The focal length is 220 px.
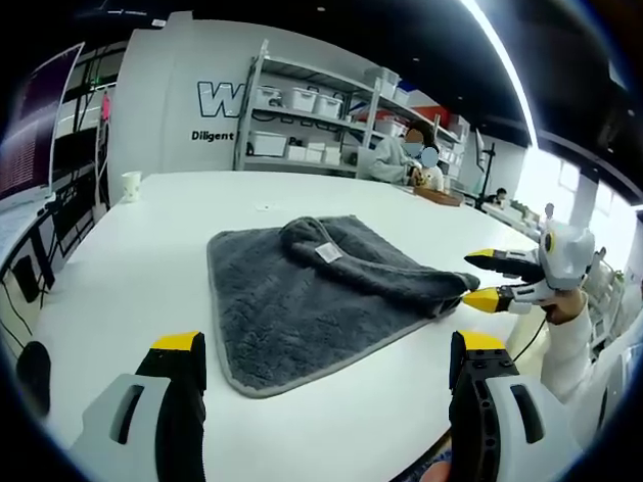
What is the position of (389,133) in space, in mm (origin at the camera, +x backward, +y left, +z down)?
(-2663, -955, -1511)

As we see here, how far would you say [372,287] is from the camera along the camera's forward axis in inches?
11.75

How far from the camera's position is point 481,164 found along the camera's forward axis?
1629mm

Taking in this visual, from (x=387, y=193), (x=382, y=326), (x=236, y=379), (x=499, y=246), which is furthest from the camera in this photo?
(x=387, y=193)

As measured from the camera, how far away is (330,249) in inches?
13.55

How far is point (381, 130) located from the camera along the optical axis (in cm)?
274.7

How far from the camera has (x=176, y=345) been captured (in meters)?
0.076

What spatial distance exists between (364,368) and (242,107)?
2.768 meters

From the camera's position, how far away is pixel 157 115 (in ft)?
5.232

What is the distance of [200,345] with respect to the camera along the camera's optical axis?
89 millimetres

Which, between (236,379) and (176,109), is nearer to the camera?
(236,379)

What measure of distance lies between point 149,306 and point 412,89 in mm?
4629

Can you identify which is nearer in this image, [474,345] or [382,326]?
[474,345]

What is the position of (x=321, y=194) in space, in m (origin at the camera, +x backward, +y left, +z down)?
(-0.811, 0.000, -0.176)

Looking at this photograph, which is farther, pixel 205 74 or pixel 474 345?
pixel 205 74

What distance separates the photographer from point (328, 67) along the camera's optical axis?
229.1cm

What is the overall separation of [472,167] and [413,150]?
432.2 cm

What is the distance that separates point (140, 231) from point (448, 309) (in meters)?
0.595

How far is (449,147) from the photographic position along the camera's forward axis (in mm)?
3866

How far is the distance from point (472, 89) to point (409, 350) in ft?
14.543

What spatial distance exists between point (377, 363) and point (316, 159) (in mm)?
2686

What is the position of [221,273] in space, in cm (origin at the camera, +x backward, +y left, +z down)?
(-27.6, 13.9, 4.5)

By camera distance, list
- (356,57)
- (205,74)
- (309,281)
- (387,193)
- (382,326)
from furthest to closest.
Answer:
1. (356,57)
2. (205,74)
3. (387,193)
4. (309,281)
5. (382,326)
